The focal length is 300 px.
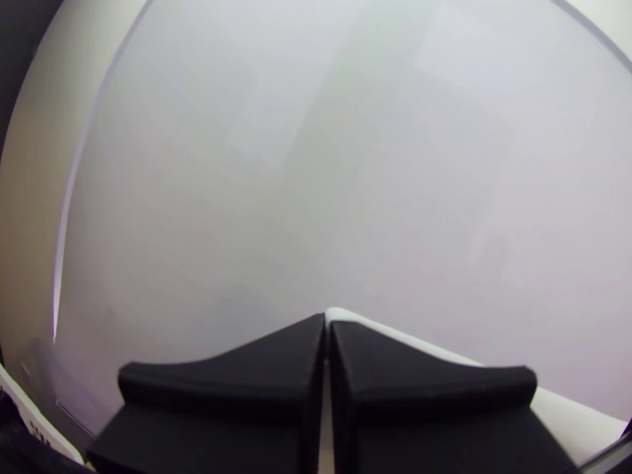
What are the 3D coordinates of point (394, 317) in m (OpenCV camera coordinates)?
(0.125, 0.128, 0.459)

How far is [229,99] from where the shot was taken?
0.468 meters

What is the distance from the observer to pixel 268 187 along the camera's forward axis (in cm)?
47.0

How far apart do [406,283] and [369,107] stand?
0.926 ft

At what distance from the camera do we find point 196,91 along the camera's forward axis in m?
0.475

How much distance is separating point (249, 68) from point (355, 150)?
23.7cm

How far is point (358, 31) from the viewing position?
0.427 metres

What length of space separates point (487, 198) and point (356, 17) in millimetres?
380

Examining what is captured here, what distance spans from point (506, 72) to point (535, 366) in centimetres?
54.8

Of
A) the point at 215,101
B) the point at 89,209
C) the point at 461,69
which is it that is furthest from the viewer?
the point at 89,209

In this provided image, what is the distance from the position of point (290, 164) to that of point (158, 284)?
33.1 centimetres

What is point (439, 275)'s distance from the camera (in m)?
0.445

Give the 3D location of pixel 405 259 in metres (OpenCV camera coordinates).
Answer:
(0.138, 0.034, 0.450)

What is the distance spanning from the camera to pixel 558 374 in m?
0.421

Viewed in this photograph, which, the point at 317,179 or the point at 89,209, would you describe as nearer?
the point at 317,179

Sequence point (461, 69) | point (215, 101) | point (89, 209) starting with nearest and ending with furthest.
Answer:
point (461, 69), point (215, 101), point (89, 209)

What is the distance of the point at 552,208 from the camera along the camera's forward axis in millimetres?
405

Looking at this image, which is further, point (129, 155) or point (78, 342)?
point (78, 342)

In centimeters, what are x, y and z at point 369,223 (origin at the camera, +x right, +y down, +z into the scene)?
(8.2, -2.1, 45.3)

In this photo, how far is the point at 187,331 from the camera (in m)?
0.512

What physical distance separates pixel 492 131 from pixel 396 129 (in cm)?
16.6

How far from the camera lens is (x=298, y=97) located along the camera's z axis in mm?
452

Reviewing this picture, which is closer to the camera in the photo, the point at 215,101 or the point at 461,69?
the point at 461,69
